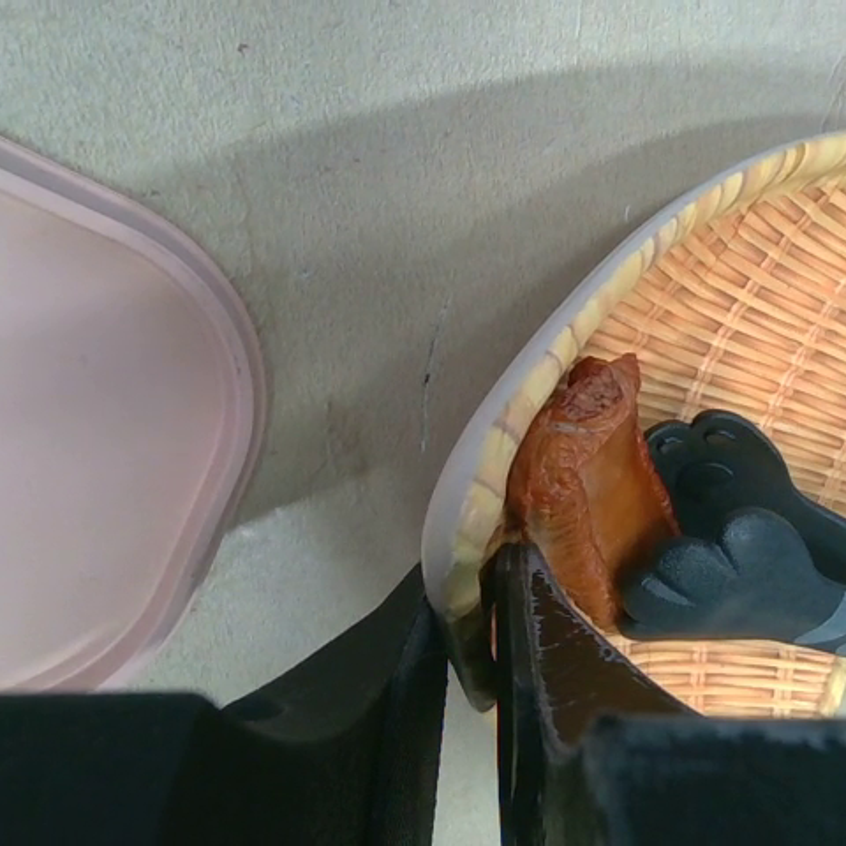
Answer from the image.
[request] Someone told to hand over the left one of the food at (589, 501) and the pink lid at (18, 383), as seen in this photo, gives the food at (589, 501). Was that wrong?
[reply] yes
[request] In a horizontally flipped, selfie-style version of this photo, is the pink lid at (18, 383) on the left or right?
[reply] right
